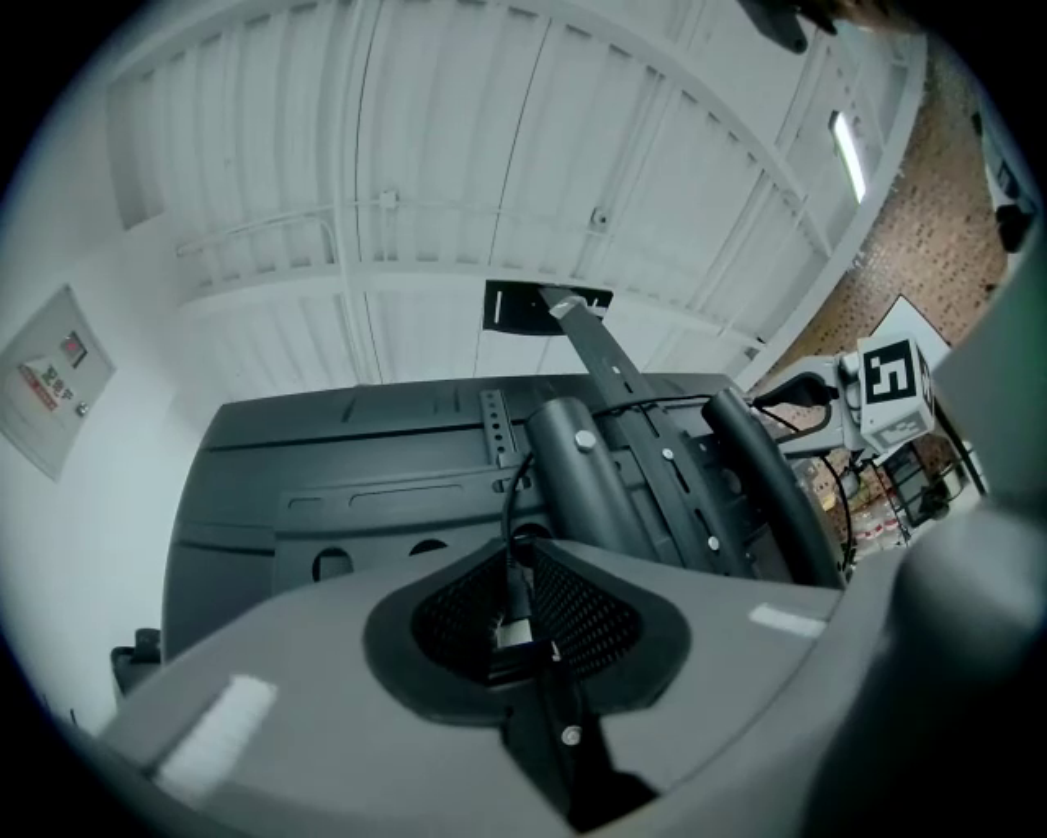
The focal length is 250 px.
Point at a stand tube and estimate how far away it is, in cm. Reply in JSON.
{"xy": [573, 475], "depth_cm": 14.1}
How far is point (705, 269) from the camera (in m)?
1.60
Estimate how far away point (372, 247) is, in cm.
106.0
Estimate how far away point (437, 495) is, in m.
0.17
